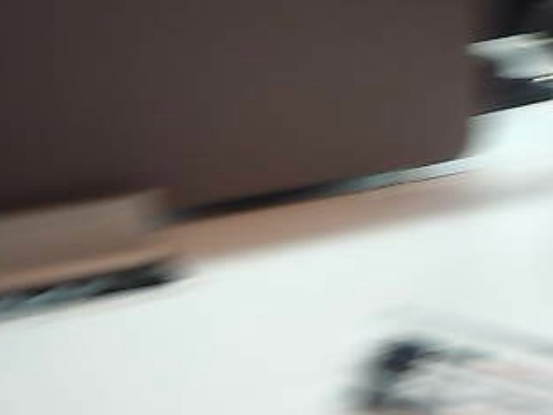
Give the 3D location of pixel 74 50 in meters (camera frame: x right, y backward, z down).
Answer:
(-0.181, -0.732, -0.140)

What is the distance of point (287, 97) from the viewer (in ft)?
2.719

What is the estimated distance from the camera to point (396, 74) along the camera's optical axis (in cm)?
86.9

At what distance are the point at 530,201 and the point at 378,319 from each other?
12.27 inches

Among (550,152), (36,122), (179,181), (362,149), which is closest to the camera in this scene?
(36,122)

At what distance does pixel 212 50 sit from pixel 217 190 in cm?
14.5

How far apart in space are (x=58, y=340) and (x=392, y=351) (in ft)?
0.842

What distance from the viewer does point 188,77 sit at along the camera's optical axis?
2.566 feet

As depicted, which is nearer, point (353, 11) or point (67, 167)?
point (67, 167)

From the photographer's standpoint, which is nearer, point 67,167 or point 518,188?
point 67,167

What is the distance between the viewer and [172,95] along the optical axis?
0.782 m

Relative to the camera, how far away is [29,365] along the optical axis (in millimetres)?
593

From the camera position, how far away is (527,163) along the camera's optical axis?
0.980 m

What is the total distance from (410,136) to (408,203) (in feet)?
0.266

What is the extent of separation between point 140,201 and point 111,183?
0.130ft

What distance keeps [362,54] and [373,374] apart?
0.411 meters

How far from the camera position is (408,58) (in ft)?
2.847

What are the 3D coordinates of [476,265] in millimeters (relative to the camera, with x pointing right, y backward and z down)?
(179, -722, 52)

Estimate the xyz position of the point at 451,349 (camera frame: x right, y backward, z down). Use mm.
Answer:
(122, -563, 99)

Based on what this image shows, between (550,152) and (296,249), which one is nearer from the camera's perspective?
(296,249)

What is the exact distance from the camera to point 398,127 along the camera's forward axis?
894mm

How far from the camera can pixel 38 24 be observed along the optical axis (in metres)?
0.713

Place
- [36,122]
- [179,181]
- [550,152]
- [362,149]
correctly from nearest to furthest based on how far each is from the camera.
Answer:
[36,122], [179,181], [362,149], [550,152]
